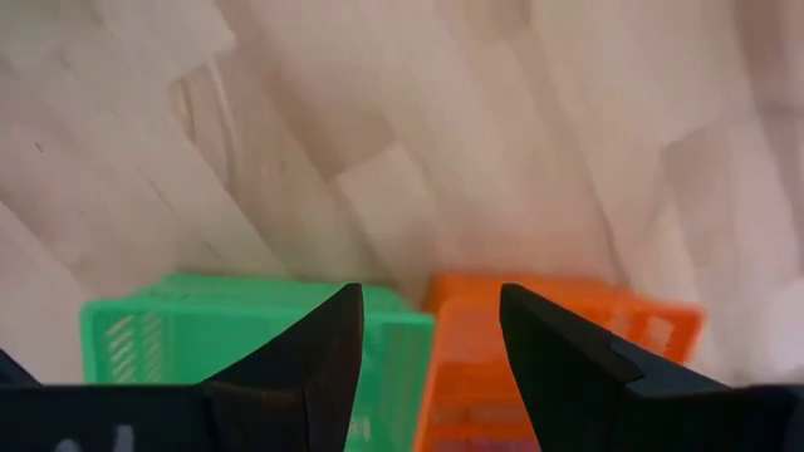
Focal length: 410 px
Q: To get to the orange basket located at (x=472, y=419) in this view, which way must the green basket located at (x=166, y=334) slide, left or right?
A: right
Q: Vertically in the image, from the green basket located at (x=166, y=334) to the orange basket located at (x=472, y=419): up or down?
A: down
